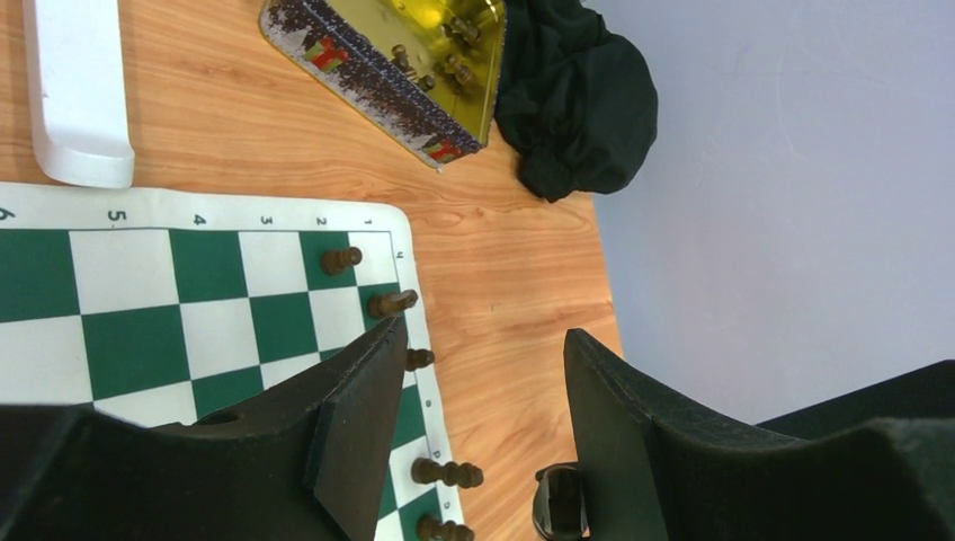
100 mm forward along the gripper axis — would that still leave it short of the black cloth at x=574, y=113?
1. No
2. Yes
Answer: 2. Yes
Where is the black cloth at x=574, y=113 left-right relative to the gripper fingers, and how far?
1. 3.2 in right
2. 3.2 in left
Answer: 1. 3.2 in right
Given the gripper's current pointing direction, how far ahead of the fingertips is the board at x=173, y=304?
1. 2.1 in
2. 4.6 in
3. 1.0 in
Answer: 1. 2.1 in
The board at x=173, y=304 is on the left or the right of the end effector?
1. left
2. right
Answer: 1. left
